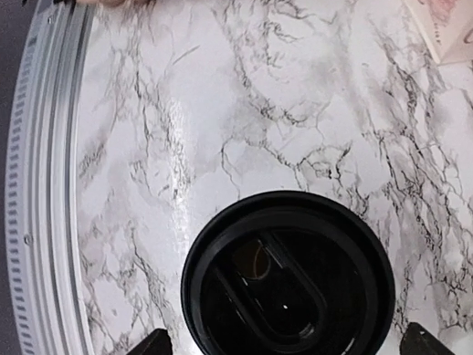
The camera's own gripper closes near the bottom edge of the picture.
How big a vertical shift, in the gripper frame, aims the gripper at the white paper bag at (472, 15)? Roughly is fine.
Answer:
Up 12 cm.
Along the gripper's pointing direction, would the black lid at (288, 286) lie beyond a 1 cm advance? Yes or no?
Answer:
Yes.
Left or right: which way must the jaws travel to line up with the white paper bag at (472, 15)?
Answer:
Right.
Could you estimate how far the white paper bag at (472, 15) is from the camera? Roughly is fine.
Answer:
17 cm.
